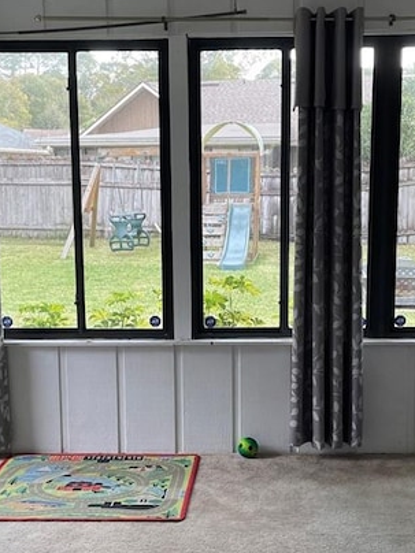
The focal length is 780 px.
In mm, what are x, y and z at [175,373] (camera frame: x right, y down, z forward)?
(-177, 549, 4389)

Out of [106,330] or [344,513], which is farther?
[106,330]

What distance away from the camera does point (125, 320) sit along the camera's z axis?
14.7ft

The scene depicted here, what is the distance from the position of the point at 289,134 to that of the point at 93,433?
2.01 m

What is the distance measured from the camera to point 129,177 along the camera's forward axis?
14.4ft

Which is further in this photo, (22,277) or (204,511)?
(22,277)

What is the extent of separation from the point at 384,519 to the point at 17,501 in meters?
1.76

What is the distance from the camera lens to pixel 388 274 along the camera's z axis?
4.33 meters

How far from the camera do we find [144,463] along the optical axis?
4282 millimetres

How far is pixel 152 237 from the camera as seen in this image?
4.43 m

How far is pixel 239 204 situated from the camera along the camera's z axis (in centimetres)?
438

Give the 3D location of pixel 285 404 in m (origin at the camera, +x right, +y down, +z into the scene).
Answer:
(0.44, 0.73, 4.38)

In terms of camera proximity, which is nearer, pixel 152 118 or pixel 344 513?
pixel 344 513

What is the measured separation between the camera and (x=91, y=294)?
4488 millimetres

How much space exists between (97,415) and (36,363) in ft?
1.50

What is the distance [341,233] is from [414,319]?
28.0 inches

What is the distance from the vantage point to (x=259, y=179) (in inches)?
172

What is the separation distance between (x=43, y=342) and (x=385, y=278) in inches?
77.0

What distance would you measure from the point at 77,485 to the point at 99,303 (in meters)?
1.05

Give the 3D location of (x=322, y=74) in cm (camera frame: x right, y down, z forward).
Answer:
(59, -102, 402)

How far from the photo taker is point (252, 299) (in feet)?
14.6
